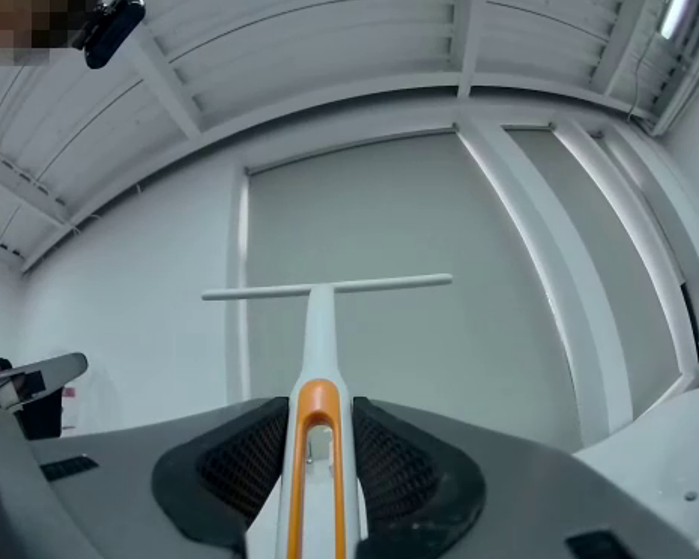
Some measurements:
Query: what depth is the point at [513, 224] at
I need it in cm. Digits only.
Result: 110.3
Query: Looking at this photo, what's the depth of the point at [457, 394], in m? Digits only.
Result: 0.833
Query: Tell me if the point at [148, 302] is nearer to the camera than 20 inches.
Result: no
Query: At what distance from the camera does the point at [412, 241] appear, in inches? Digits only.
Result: 43.9
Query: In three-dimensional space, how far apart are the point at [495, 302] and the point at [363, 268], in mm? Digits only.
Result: 634
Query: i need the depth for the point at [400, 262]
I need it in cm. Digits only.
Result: 107.8
